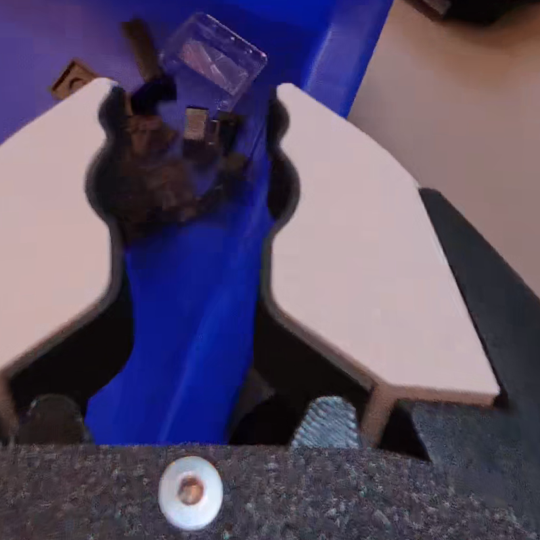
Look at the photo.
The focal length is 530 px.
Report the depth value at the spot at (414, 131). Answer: 19.4 cm
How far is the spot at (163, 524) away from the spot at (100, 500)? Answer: 0.6 cm
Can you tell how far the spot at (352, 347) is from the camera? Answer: 7.3 cm
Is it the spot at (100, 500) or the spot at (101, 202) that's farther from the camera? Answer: the spot at (101, 202)
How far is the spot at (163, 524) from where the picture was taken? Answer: 5.4 cm
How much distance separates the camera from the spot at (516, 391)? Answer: 7.2 cm
